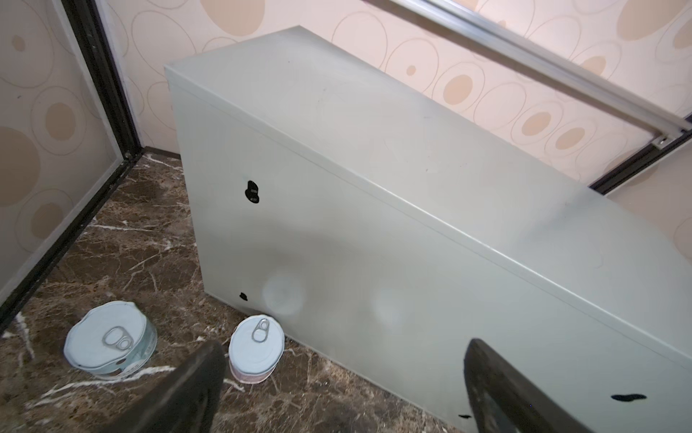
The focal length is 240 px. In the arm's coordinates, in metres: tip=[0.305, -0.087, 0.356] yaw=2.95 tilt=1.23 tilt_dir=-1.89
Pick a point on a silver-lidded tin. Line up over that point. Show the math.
Silver-lidded tin: pixel (111, 340)
Where the gripper would land: (339, 358)
Gap right in the image ≈ -0.193 m
Gap up in the image ≈ 0.072 m
Image right, in the arm's axes = (cos(yaw), sin(yaw)) = (cos(2.95), sin(2.95)) = (-0.982, 0.190)
Image up, in the arm's axes = (-sin(yaw), cos(yaw)) = (-0.190, -0.982)
Move = gap right × image right + gap up × image up = -0.193 × (-0.982, 0.190) + 0.072 × (-0.190, -0.982) = (0.176, -0.107) m
Goal = tip + move = (0.305, -0.087) + (0.176, -0.107) = (0.481, -0.194) m
Length of the move = √(0.176² + (-0.107)²) = 0.206 m
Lined up to begin with (within 0.02 m)? 0.206 ≥ 0.02, so no
